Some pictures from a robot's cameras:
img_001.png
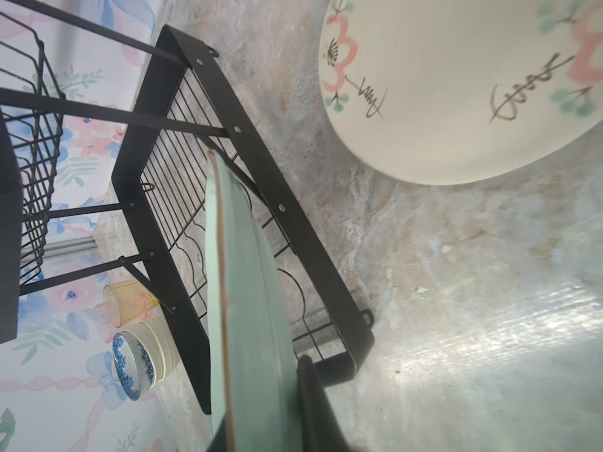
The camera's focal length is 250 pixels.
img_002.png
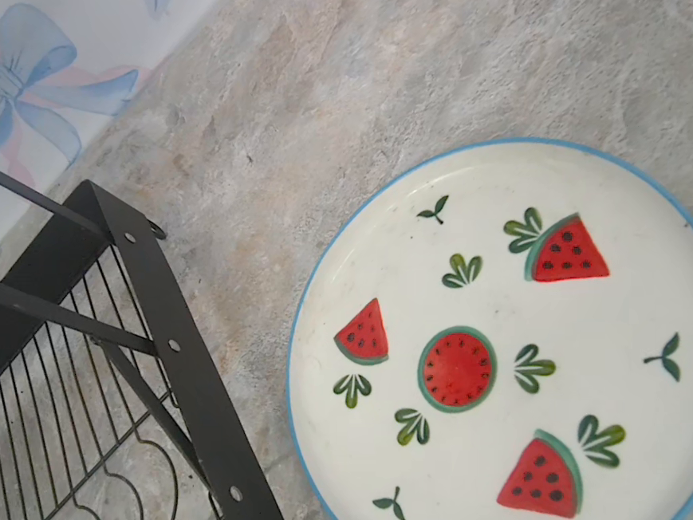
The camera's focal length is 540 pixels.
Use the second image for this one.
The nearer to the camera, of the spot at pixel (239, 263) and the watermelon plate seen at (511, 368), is the watermelon plate seen at (511, 368).
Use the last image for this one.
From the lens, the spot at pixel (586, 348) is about 24.5 cm away.
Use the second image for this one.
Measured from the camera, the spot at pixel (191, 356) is 31.3 cm away.
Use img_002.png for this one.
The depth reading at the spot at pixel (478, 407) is 25.6 cm.
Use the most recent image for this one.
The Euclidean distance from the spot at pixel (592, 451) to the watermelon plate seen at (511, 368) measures 4.8 cm.
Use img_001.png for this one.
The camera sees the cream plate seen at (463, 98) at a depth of 20.2 cm.
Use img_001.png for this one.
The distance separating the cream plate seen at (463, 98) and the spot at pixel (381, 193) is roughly 9.0 cm.
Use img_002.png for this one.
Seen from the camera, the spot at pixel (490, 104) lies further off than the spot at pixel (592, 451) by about 9.9 cm.
